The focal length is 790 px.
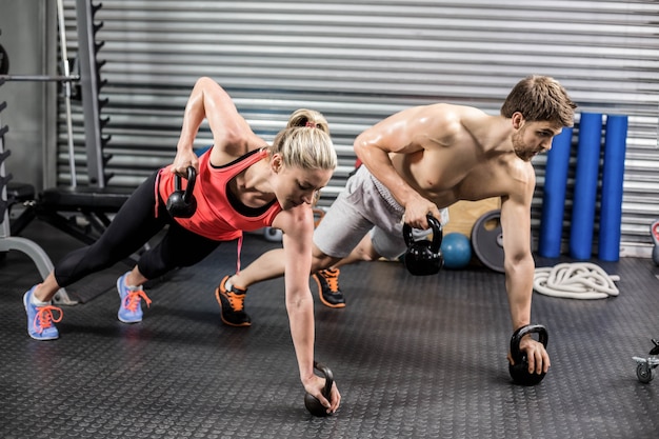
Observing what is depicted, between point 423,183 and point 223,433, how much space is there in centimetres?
114

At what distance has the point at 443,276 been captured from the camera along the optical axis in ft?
14.6

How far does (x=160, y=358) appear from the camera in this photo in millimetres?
2895

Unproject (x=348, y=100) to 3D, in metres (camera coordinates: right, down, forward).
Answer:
(0.13, -0.82, 5.41)

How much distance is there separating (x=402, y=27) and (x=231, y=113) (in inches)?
118

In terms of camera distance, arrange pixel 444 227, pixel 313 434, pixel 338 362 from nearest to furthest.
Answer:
pixel 313 434
pixel 338 362
pixel 444 227

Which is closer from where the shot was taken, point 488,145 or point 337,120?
point 488,145

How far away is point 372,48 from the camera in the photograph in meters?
5.36

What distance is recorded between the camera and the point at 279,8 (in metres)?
5.39

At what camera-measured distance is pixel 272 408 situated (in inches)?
96.3

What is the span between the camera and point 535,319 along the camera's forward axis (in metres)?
3.62

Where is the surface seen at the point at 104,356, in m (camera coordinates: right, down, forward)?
(-0.83, 0.50, 2.89)

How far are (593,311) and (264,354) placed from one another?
5.69 ft

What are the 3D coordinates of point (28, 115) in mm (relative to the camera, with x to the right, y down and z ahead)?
(-2117, -734, 5539)

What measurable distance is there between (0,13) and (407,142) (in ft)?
11.8

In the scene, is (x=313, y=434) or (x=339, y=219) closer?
(x=313, y=434)

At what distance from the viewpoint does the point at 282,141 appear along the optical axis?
2.24m

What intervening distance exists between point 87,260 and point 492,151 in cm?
151

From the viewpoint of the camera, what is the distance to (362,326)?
3.39 meters

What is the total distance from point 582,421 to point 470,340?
0.86 meters

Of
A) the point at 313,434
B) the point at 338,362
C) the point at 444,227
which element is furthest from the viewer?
the point at 444,227

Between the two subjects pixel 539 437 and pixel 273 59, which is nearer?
pixel 539 437

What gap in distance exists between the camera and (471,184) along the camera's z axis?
2.79m
